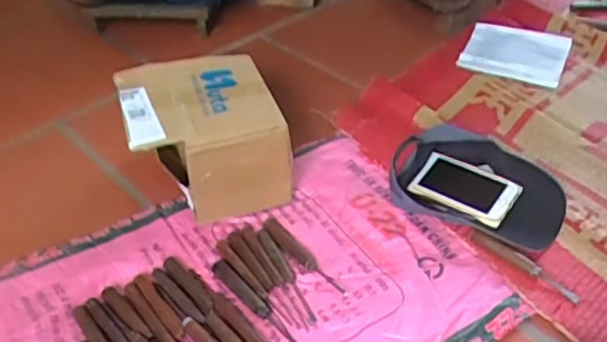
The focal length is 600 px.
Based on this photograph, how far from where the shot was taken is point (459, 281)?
2.722 ft

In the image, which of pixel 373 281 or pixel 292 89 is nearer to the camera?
pixel 373 281

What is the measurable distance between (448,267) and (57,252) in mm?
545

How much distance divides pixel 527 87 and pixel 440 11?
0.216 m

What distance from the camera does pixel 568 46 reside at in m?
1.135

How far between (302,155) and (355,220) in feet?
0.560

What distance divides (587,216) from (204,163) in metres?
0.571

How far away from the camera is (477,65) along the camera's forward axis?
3.792 feet

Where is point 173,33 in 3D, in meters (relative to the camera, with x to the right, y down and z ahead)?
(-0.273, -0.289, 1.272)

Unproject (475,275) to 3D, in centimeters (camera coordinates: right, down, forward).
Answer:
(23.8, 14.4, 83.5)

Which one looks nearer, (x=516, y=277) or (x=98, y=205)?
(x=516, y=277)

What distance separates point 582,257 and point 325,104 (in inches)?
21.62

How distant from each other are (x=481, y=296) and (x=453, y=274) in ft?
0.166

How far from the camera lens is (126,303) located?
0.791 m

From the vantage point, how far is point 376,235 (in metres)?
0.884

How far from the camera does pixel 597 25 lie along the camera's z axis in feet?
3.641

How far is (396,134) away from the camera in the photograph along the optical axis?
40.71 inches

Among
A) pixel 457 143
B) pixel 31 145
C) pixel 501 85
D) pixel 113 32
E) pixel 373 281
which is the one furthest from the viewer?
pixel 113 32

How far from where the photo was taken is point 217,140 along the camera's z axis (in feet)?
2.678

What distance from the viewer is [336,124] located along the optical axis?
1036mm

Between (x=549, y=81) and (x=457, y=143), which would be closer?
(x=457, y=143)

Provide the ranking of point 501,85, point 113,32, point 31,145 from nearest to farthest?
point 31,145 → point 501,85 → point 113,32

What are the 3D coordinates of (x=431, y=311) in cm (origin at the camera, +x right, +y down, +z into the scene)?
(16.8, 18.3, 79.1)
